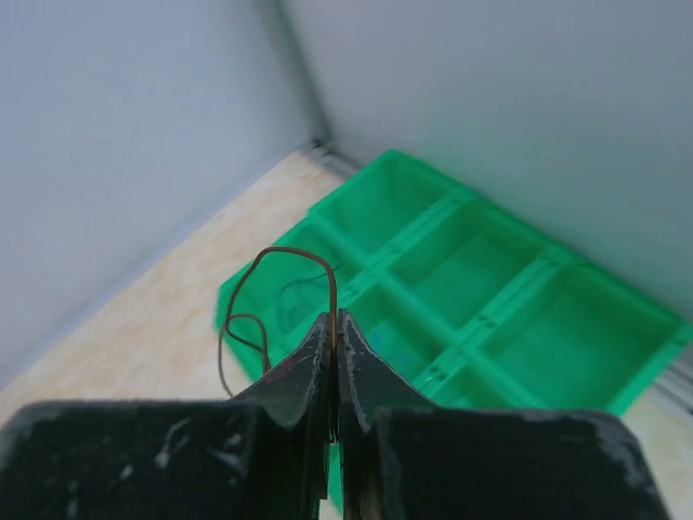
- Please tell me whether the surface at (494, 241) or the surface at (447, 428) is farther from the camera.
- The surface at (494, 241).
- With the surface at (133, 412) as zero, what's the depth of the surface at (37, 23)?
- About 39.2cm.
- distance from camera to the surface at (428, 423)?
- About 3.3cm.
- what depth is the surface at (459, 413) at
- About 3.4cm.
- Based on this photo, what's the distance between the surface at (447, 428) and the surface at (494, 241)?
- About 51.4cm.
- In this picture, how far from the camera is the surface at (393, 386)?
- About 8.5cm.
